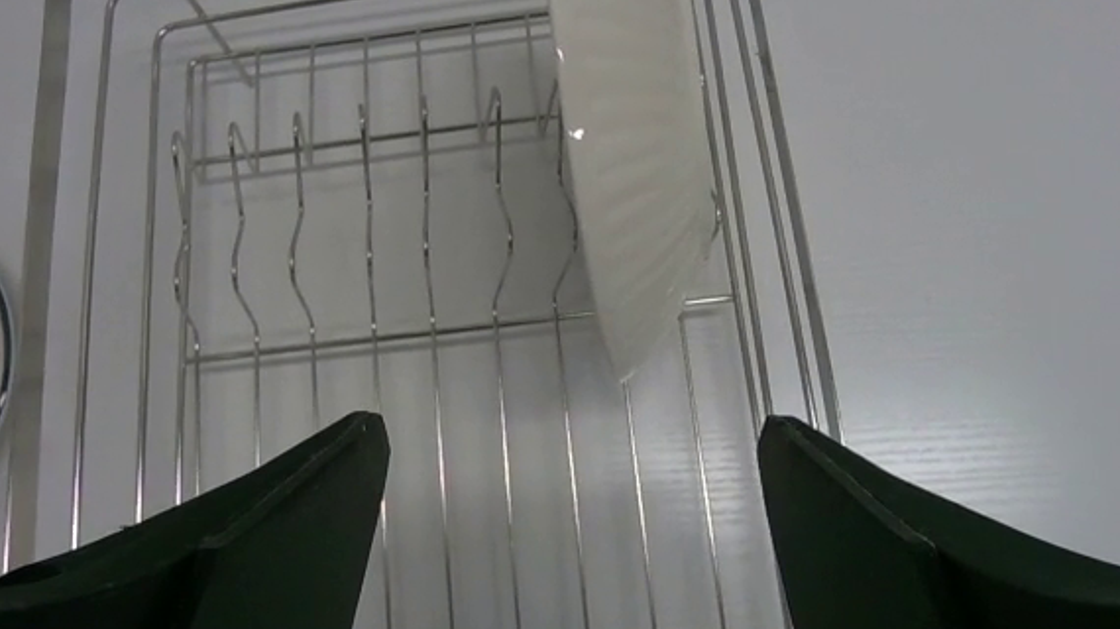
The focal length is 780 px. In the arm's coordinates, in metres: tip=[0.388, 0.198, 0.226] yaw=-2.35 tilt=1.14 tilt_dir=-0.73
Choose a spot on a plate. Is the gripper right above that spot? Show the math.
Plate: pixel (619, 8)
Spot straight below the gripper: (628, 502)
Error right in the picture ≈ 0.011 m
Error up in the picture ≈ 0.123 m
Picture right, in the arm's axes = (cos(yaw), sin(yaw)) = (cos(-2.35), sin(-2.35)) = (-0.703, -0.711)
Picture up, in the arm's axes = (-sin(yaw), cos(yaw)) = (0.711, -0.703)
Move = error right × picture right + error up × picture up = 0.011 × (-0.703, -0.711) + 0.123 × (0.711, -0.703) = (0.080, -0.094) m
New position = tip + move = (0.388, 0.198) + (0.080, -0.094) = (0.468, 0.104) m
Distance to move = √(0.080² + (-0.094)²) = 0.123 m
Lined up (within 0.02 m)? 0.123 ≥ 0.02, so no
